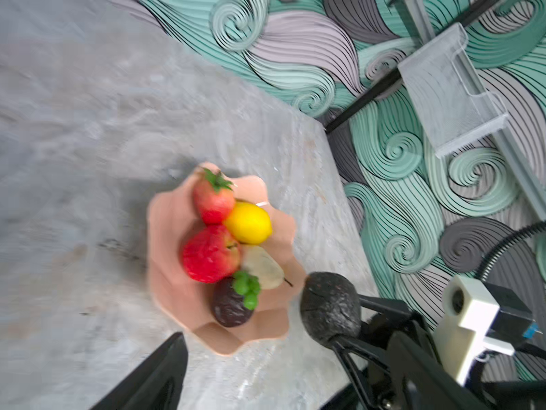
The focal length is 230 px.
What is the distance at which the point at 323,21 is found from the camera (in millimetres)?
573

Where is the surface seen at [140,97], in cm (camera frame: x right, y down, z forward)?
(-21.8, -16.7, 40.1)

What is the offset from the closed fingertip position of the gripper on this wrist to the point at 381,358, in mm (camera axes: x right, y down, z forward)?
(85, 66, 89)

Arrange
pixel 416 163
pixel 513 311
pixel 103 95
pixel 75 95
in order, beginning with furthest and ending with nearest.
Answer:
pixel 416 163
pixel 103 95
pixel 75 95
pixel 513 311

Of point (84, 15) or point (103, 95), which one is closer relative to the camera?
point (103, 95)

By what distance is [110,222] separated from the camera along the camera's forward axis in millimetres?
300

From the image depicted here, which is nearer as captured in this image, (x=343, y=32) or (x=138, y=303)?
(x=138, y=303)

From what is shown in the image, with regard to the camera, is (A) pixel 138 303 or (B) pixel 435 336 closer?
(B) pixel 435 336

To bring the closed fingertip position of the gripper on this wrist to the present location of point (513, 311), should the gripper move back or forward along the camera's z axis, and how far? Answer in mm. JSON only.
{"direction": "forward", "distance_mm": 61}

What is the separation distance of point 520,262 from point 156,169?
793mm

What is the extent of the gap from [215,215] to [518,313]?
31.2 centimetres

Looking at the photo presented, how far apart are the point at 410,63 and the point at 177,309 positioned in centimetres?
80.1

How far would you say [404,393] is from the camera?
0.078m

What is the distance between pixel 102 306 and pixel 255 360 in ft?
0.703

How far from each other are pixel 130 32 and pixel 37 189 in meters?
0.326

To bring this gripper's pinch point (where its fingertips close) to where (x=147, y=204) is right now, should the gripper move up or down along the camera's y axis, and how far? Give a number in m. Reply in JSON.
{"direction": "up", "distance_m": 0.053}

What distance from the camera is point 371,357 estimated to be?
18.6 cm

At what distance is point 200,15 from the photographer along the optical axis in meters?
0.513

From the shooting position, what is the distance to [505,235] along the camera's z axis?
0.521 meters

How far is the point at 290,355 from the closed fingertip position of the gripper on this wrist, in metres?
0.351

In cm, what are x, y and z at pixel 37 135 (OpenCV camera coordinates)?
(-27.5, -7.6, 29.0)

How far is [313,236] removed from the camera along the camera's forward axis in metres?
0.560

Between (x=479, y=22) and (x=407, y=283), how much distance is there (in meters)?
0.702

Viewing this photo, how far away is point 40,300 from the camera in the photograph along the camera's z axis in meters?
0.236

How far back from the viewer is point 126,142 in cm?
35.3

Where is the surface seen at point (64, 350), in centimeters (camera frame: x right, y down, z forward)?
(-20.1, 13.1, 23.2)

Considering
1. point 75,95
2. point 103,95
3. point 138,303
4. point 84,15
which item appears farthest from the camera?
point 84,15
